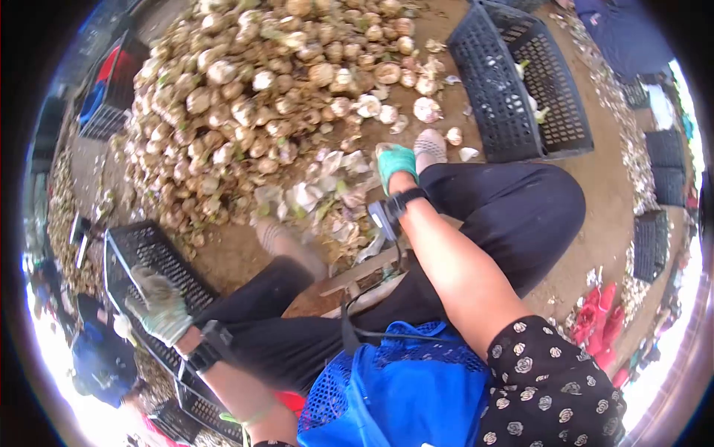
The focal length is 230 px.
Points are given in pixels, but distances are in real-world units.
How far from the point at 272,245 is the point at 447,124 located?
0.58m

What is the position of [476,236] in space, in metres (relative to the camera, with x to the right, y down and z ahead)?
(0.148, 0.019, 0.293)

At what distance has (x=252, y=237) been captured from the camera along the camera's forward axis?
0.58 meters

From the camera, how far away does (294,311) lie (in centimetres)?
61.3

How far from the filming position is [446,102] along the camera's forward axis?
0.56 meters

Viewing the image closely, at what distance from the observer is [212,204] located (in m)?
0.47

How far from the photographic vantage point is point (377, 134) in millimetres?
561

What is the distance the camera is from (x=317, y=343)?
337 mm

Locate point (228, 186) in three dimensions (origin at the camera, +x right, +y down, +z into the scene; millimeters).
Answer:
(-365, -96, 503)

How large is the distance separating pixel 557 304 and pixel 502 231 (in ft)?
3.16

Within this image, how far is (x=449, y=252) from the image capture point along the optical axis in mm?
256

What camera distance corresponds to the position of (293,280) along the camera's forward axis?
1.558 ft

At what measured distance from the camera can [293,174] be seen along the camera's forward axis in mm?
558

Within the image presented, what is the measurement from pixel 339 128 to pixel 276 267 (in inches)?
15.08

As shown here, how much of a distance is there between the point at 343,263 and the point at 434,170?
32.0 centimetres

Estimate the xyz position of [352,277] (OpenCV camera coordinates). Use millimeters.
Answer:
(-47, 142, 585)

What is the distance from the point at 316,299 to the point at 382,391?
18.45 inches
